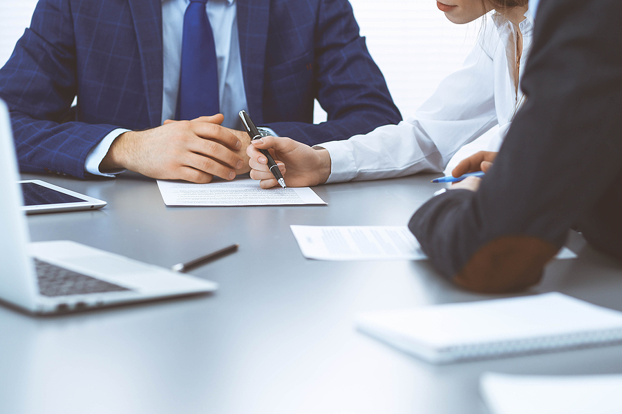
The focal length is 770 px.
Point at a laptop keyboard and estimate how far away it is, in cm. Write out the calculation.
Location: (69, 281)
Edge pixels: (36, 275), (129, 290)
Size in pixels = sqrt((129 - 36)^2 + (290 - 275)^2) = 94 px
Physical size ≈ 8.8 cm
Distance = focal length * physical size / size in pixels = 770 * 8.8 / 94 = 72.1 cm
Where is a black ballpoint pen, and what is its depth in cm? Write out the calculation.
Location: (258, 136)
Edge pixels: (240, 110), (285, 188)
Size in pixels = sqrt((285 - 240)^2 + (188 - 110)^2) = 90 px
Physical size ≈ 14.2 cm
Distance = focal length * physical size / size in pixels = 770 * 14.2 / 90 = 121.5 cm
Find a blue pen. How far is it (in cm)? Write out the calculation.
Location: (457, 178)
Edge pixels: (432, 181), (484, 173)
Size in pixels = sqrt((484 - 432)^2 + (181 - 173)^2) = 53 px
Physical size ≈ 7.7 cm
Distance = focal length * physical size / size in pixels = 770 * 7.7 / 53 = 111.9 cm
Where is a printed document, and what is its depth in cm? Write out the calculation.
Location: (364, 242)
Edge pixels: (294, 236), (576, 254)
Size in pixels = sqrt((576 - 294)^2 + (254 - 236)^2) = 283 px
Physical size ≈ 32.2 cm
Distance = focal length * physical size / size in pixels = 770 * 32.2 / 283 = 87.6 cm
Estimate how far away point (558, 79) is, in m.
0.72
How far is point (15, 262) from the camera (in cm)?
67.7
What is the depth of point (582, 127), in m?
0.72
